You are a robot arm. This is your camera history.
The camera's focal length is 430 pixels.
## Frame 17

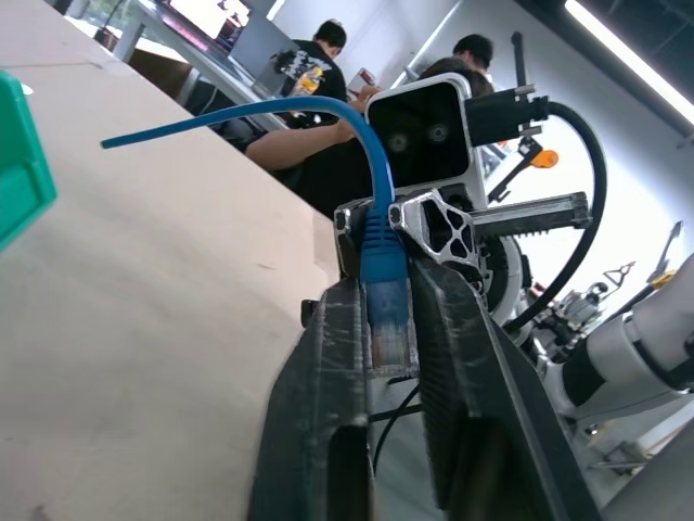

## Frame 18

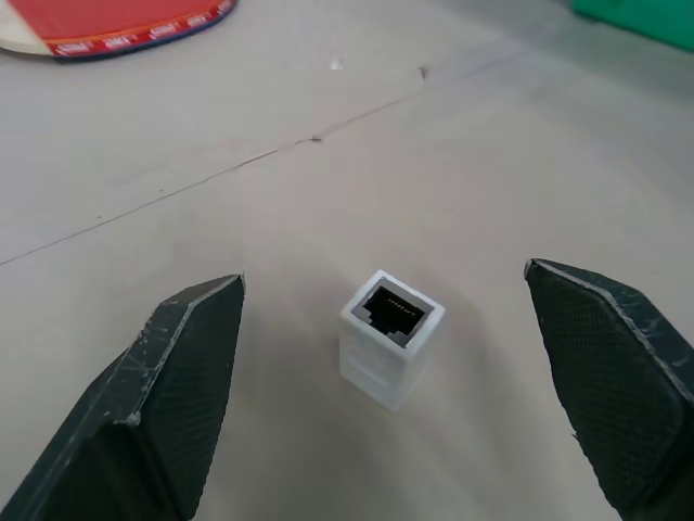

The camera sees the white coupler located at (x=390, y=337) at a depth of 3.8 inches.
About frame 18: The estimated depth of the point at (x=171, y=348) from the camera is 2.6 inches.
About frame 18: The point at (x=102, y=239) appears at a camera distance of 6.2 inches.
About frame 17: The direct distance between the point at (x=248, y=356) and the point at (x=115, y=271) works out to 4.0 inches.
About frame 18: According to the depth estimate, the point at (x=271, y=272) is 5.7 inches from the camera.
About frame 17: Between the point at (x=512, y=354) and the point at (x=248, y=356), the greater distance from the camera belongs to the point at (x=248, y=356).
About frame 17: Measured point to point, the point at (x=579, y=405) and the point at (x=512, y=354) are 11.1 inches apart.
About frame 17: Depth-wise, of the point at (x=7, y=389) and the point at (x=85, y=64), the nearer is the point at (x=7, y=389).
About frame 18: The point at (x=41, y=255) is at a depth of 6.0 inches.
